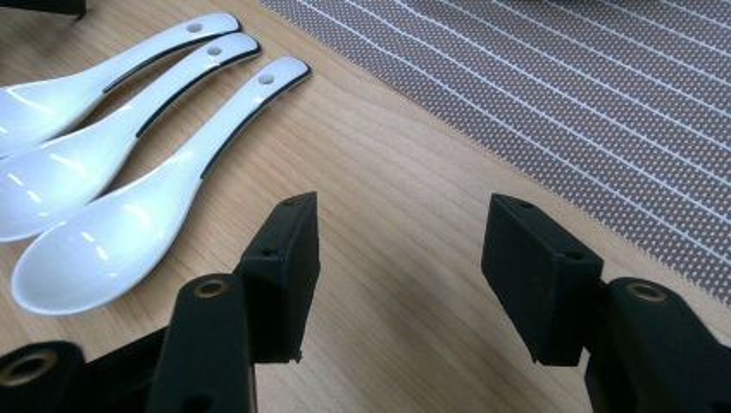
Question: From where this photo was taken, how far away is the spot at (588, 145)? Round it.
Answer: 0.14 metres

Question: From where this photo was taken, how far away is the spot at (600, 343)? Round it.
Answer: 0.07 metres

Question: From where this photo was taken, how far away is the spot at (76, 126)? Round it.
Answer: 0.17 metres

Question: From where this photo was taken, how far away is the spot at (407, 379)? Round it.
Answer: 0.12 metres

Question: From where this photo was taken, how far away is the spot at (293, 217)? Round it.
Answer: 0.08 metres

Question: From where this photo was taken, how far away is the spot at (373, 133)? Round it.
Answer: 0.15 metres

